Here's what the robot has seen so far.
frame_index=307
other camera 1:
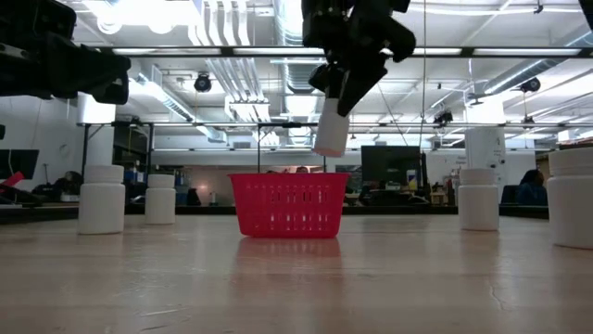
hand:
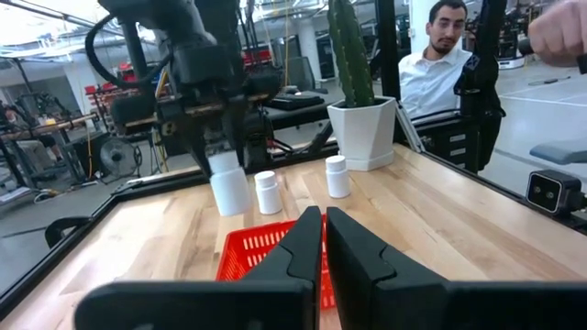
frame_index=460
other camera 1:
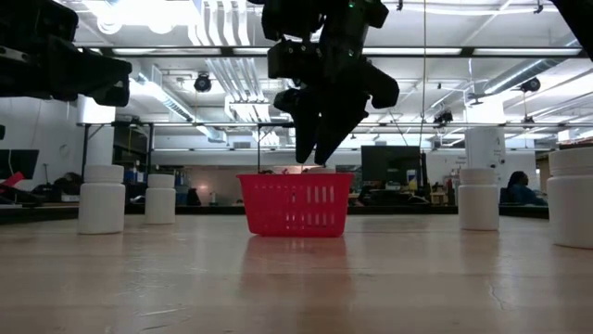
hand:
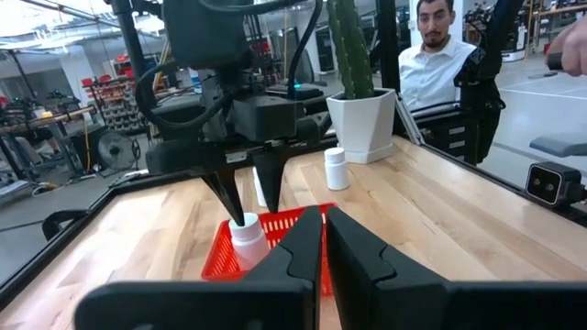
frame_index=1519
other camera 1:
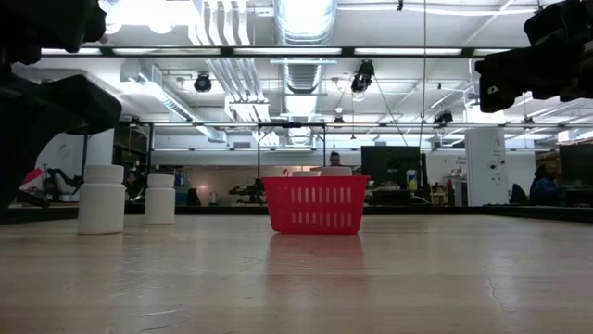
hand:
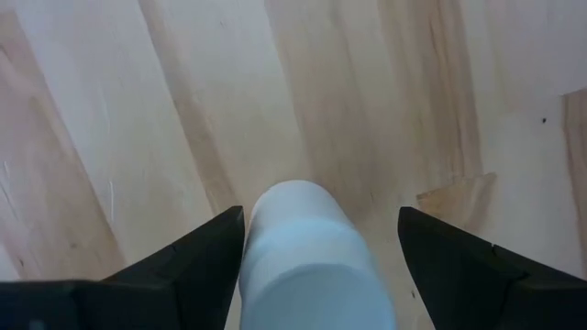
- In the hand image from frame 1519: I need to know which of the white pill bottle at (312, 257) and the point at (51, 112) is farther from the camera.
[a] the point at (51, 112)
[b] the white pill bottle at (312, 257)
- [a] the point at (51, 112)
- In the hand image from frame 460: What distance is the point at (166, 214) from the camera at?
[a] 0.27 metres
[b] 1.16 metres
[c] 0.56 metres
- [c] 0.56 metres
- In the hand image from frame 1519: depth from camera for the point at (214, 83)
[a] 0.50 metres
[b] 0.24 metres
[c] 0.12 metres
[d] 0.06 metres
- [c] 0.12 metres
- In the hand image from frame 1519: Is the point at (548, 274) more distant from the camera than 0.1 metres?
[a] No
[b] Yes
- [a] No
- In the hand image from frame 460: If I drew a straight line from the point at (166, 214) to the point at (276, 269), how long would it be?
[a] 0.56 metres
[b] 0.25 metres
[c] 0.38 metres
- [a] 0.56 metres
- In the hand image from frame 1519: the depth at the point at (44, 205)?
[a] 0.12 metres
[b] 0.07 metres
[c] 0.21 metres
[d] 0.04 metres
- [a] 0.12 metres
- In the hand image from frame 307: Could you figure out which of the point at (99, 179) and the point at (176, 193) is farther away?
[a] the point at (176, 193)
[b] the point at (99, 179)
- [b] the point at (99, 179)
